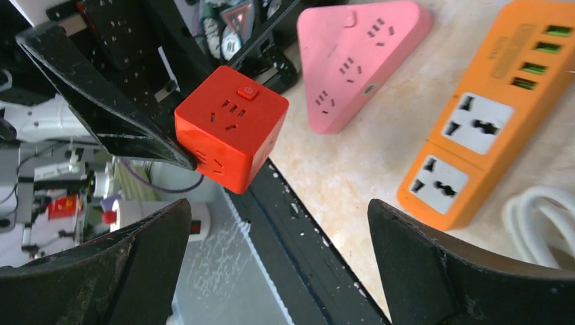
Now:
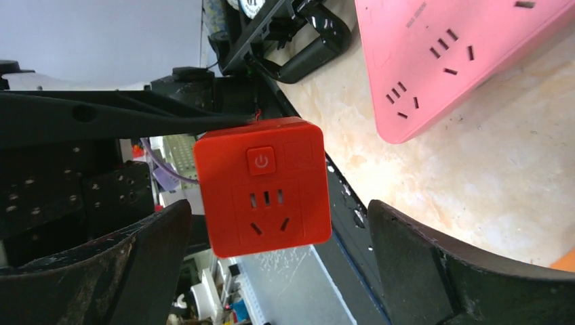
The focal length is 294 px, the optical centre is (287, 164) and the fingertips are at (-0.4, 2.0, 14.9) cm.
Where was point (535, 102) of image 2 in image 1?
[395, 102]
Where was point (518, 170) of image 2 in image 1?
[390, 143]
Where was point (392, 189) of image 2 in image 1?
[319, 178]
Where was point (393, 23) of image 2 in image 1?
[320, 56]
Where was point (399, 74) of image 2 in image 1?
[323, 86]
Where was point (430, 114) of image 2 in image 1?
[341, 108]
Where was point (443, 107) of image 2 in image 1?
[347, 103]
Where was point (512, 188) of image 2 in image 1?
[388, 156]
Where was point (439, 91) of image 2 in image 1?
[344, 93]
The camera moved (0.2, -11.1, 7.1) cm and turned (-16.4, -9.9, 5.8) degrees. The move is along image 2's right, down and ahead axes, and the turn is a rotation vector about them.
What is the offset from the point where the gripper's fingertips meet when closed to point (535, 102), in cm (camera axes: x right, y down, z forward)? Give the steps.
Same point in image 1: (395, 102)
Lens distortion: small
Without the rotation = (395, 102) rotated by (16.4, 9.9, -5.8) degrees = (462, -22)
Shift in y = -22 − 102 = -124 px
Pixels from centre = -22 − 164 = -186 px
Depth = (focal length × move down − pixels from centre × move ahead) ÷ shift = (294 × (-11.1) − (-186) × 7.1) ÷ (-124) = (-3263.4 − (-1320.6)) ÷ (-124) = -1942.8 ÷ (-124) = 15.7 cm
Right of the camera = (x − centre x) × depth ÷ focal length = (535 − 287) × 15.7 ÷ 294 = 13.2 cm
Down from the camera = (y − centre y) × depth ÷ focal length = (102 − 164) × 15.7 ÷ 294 = -3.3 cm
Offset = (right, down, depth) − fingertips = (13.2, -3.3, 15.7) − (-0.4, 2.0, 14.9) = (13.6, -5.3, 0.8) cm
If I closed now, would that point be between the fingertips? no
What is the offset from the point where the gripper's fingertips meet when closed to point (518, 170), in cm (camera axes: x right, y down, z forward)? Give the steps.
Same point in image 1: (390, 143)
Lens distortion: small
Without the rotation = (390, 143) rotated by (16.4, 9.9, -5.8) degrees = (454, 33)
Shift in y = 33 − 170 = -137 px
Pixels from centre = 33 − 164 = -131 px
Depth = (focal length × move down − pixels from centre × move ahead) ÷ shift = (294 × (-11.1) − (-131) × 7.1) ÷ (-137) = (-3263.4 − (-930.1)) ÷ (-137) = -2333.3 ÷ (-137) = 17.0 cm
Right of the camera ≈ 13.5 cm
Down from the camera ≈ 0.3 cm
Offset = (right, down, depth) − fingertips = (13.5, 0.3, 17.0) − (-0.4, 2.0, 14.9) = (13.9, -1.7, 2.1) cm
If I closed now, would that point be between the fingertips? no
